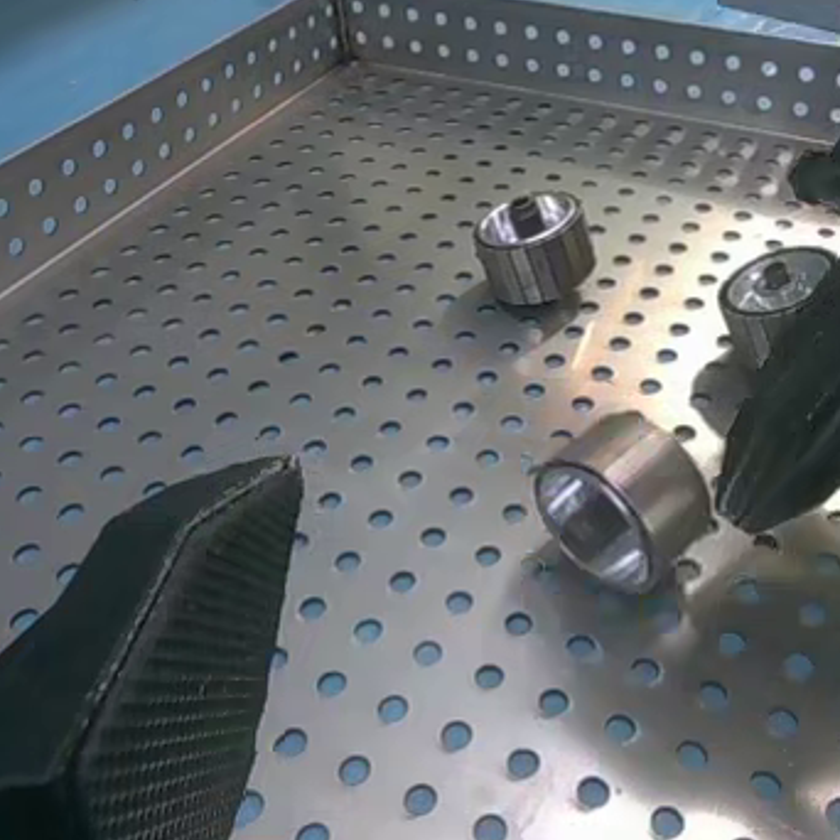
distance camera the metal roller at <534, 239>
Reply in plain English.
The camera is separated from the metal roller at <534, 239> by 28.9 cm.
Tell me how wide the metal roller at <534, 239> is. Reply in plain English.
The width of the metal roller at <534, 239> is 3.3 cm.
